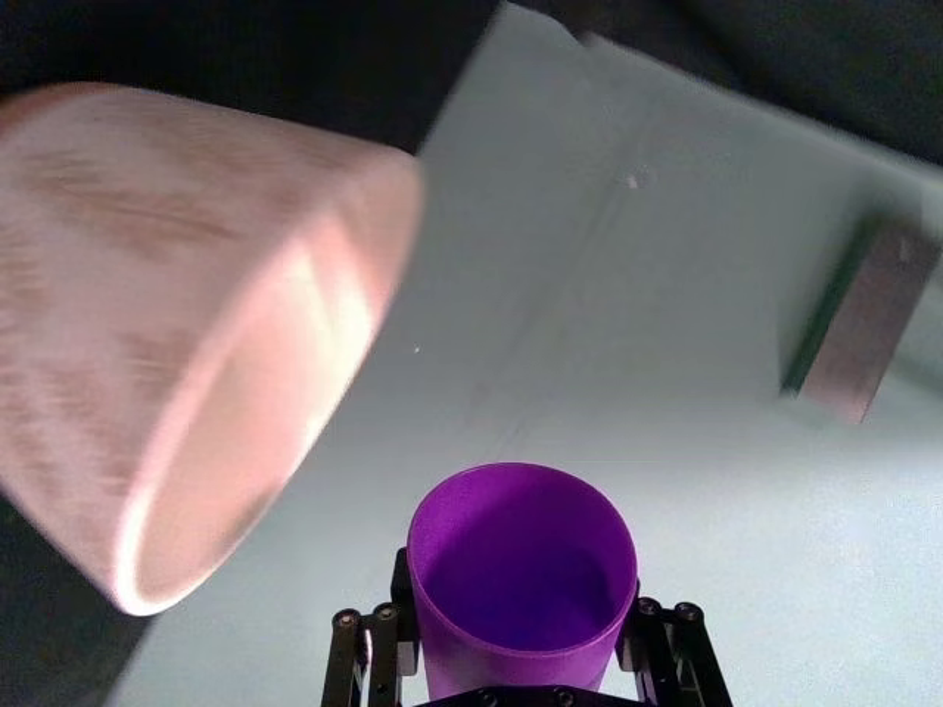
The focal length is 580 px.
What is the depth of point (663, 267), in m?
0.744
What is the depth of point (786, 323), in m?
0.745
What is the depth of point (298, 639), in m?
0.712
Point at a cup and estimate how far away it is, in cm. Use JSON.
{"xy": [204, 257], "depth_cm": 10.1}
